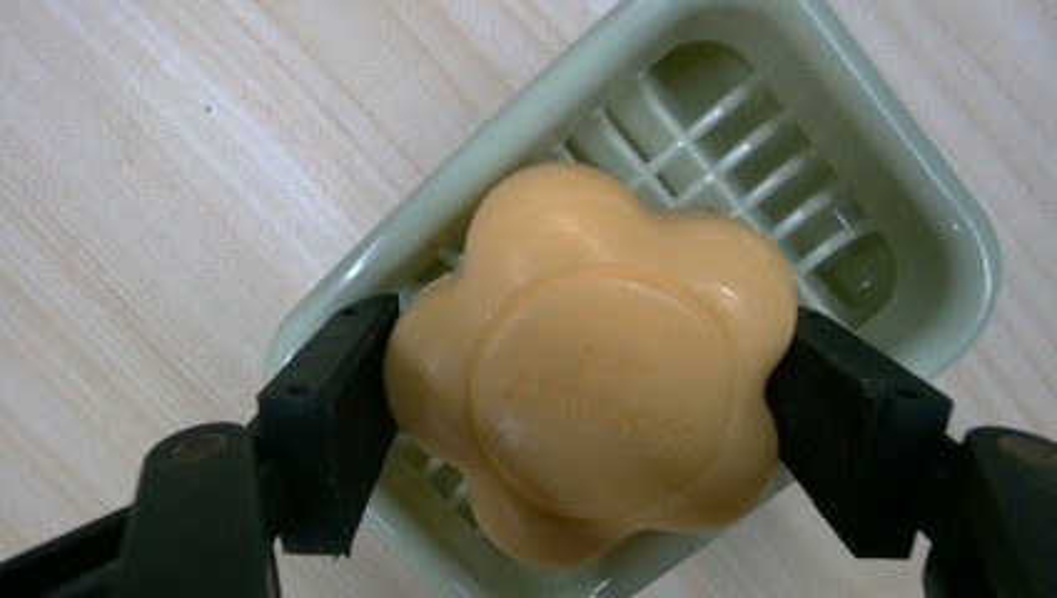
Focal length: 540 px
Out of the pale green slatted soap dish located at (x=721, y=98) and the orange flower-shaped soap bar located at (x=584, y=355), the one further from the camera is the pale green slatted soap dish.
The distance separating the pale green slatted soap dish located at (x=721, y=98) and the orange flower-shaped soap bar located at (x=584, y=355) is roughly 7 centimeters.
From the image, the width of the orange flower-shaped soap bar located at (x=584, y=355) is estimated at 6 centimeters.
